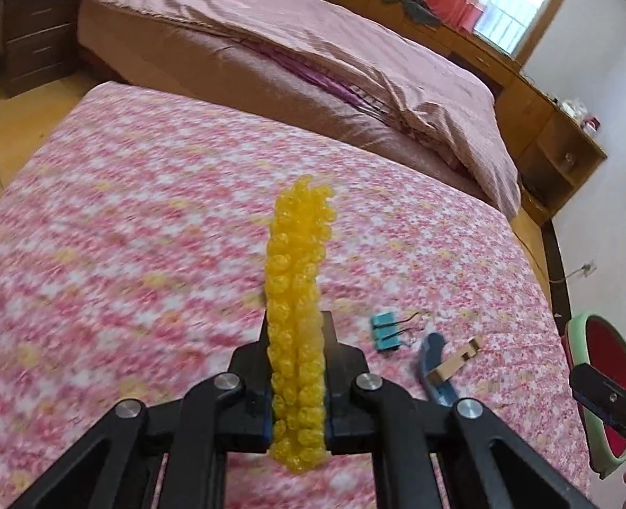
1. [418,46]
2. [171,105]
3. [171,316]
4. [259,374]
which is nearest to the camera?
[259,374]

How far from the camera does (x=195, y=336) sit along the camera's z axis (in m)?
0.17

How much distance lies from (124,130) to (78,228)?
4.64 inches

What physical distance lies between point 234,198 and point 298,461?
0.651 ft

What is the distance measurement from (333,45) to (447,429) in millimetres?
918

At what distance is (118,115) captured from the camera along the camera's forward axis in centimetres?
24.7

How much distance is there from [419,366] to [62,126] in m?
0.35

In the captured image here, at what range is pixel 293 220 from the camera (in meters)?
0.09

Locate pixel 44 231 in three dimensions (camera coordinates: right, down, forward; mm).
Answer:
(-171, -12, 156)

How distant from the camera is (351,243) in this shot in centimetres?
25.9

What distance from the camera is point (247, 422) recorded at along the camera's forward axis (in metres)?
0.07

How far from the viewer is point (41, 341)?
0.12 metres

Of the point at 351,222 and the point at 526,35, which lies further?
the point at 526,35

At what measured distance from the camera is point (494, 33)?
2.40 meters

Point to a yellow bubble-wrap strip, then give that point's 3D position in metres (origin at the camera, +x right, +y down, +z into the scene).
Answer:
[297, 288], at (-0.004, 0.009, 0.088)

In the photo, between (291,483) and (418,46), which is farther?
(418,46)

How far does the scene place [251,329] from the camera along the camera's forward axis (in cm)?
18.1

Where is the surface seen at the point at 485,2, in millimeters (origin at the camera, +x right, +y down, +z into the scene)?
(1682, -2340, 2067)
